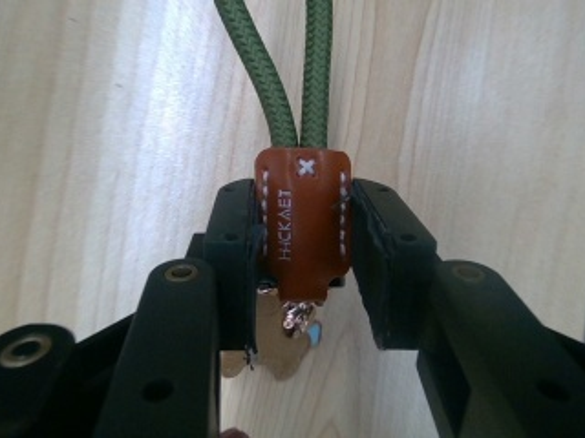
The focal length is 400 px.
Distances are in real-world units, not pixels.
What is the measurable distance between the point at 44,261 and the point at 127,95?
0.07 m

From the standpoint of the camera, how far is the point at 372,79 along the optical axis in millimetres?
162

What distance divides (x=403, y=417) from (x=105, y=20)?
0.20 m

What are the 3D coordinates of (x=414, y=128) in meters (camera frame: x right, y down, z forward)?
(0.049, -0.037, 0.164)

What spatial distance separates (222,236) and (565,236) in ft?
0.51

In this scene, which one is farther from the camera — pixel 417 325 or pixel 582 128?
pixel 582 128

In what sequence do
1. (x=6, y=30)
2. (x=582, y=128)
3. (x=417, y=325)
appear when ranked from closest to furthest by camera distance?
(x=417, y=325)
(x=6, y=30)
(x=582, y=128)

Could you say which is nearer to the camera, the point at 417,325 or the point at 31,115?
the point at 417,325

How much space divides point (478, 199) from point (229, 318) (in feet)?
0.41

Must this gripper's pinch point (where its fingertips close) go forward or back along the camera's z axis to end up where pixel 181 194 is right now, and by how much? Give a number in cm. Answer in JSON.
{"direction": "forward", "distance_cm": 4.7}

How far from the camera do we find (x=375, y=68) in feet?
0.53

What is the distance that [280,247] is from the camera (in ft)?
0.34

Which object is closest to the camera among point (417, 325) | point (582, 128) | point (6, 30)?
point (417, 325)

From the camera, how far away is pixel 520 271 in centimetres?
16.7

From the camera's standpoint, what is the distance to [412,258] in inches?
3.09

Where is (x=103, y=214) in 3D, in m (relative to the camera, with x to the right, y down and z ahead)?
(-0.074, -0.002, 0.152)

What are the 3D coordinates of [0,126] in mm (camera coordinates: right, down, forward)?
(-113, -36, 148)

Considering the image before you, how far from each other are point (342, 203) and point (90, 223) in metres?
0.10

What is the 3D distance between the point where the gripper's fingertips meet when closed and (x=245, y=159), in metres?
0.06

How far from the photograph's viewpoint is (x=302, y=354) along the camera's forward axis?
0.16m

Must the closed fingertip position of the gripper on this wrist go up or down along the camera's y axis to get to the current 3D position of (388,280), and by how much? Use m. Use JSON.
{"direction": "down", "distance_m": 0.017}

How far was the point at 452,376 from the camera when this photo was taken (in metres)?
0.07

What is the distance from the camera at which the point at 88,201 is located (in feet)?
0.50

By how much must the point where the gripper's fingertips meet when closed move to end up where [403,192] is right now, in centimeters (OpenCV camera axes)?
(4.4, -0.6, 5.5)

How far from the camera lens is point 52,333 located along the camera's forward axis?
2.39 inches

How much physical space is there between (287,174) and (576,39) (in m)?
0.15

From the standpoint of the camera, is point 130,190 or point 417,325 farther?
point 130,190
